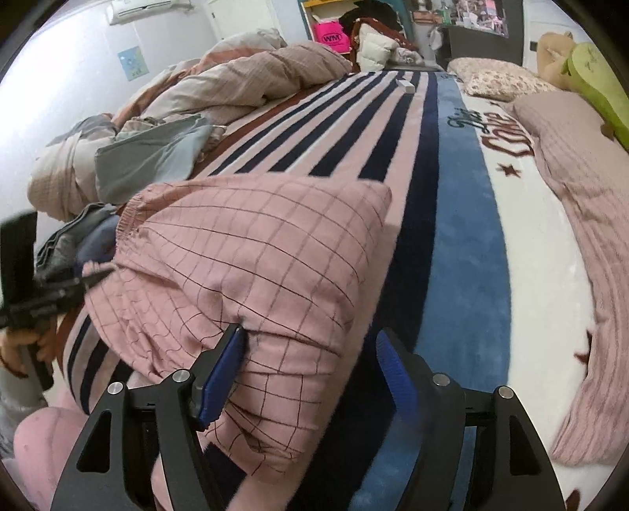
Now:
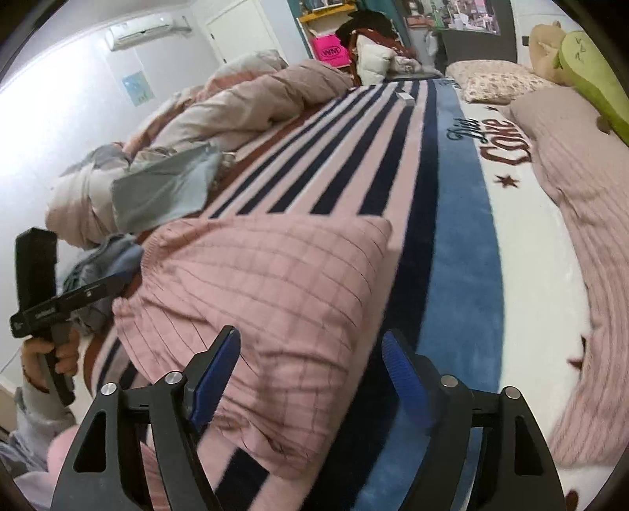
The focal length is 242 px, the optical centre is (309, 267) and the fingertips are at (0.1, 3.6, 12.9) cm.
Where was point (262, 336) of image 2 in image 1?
[240, 310]
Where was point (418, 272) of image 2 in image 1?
[419, 251]
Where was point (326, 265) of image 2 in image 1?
[317, 229]
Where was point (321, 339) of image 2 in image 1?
[309, 315]
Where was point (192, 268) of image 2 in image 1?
[168, 231]
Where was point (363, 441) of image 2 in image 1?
[357, 438]
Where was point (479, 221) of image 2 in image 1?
[482, 205]
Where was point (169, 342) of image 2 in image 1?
[140, 313]
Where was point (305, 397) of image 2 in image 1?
[288, 384]
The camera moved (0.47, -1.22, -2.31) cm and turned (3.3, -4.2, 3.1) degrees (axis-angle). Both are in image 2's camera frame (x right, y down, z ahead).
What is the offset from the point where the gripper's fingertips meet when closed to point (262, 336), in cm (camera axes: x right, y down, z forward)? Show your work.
In image 1: (240, 310)
Lens distortion: too large to triangulate
Estimated depth ≈ 13.3 cm
Right of the camera ≈ -2.7 cm
Down from the camera ≈ 4.0 cm
Offset = (right, down, depth) − fingertips = (-2.7, 4.0, 13.3) − (0.1, 3.6, 12.9) = (-2.8, 0.4, 0.4) cm
If I closed now, would that point be between the fingertips? maybe
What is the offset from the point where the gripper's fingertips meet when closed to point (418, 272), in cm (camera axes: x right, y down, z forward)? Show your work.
In image 1: (419, 251)
Lens distortion: small
With the camera's turn undone = (419, 251) rotated by (-3.3, 4.2, -3.1) degrees = (440, 258)
Shift in x = 440 − 418 = 22 px
Pixels from centre = 440 − 309 = 131 px
Depth = (focal length × move right − pixels from centre × move ahead) / shift = (242 × 0.47 − 131 × (-2.31)) / 22 = (113.74 − (-302.61)) / 22 = 416.35 / 22 = 18.9 cm
Right of the camera ≈ 9.2 cm
Down from the camera ≈ 0.4 cm
Offset = (right, down, depth) − fingertips = (9.2, 0.4, 18.9) − (0.1, 3.6, 12.9) = (9.1, -3.2, 6.0) cm
If I closed now, would that point be between the fingertips? no
